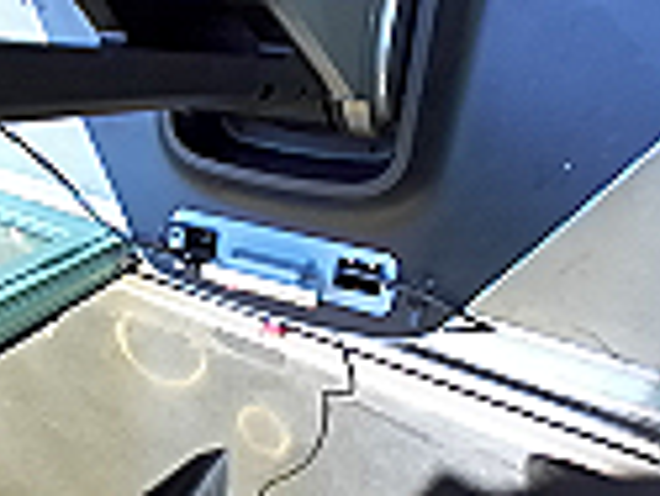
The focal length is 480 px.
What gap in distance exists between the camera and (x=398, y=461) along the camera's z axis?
0.907m

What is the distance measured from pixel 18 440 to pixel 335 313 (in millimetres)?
1367

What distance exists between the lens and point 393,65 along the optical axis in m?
0.304

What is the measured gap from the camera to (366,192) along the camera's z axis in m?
0.367

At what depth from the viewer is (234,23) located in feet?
0.779

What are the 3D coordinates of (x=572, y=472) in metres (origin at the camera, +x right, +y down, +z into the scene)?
(0.058, 0.054, 0.117)

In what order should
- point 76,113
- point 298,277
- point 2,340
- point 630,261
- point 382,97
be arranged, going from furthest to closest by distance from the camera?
point 2,340
point 630,261
point 298,277
point 382,97
point 76,113

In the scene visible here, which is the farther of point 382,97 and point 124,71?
point 382,97

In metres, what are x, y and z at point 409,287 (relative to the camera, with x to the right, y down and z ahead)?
(0.067, 0.034, 0.407)

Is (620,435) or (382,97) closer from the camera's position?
(382,97)

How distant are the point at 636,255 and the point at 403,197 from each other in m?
0.399

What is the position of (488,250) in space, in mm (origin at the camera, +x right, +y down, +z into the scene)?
(122, 2, 373)

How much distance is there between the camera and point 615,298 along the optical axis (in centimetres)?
63.6

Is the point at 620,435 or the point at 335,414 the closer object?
the point at 620,435

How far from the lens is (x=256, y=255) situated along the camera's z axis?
1.514 feet

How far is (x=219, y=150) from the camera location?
453 millimetres

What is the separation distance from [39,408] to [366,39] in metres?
1.379

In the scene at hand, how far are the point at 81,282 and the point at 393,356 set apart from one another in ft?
2.015

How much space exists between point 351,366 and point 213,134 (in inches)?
22.19

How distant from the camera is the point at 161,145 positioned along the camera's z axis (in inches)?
18.46

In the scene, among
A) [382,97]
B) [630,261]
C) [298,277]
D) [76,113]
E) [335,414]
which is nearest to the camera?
[76,113]

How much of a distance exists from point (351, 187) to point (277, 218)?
9.9 centimetres

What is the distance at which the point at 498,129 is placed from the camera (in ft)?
1.124
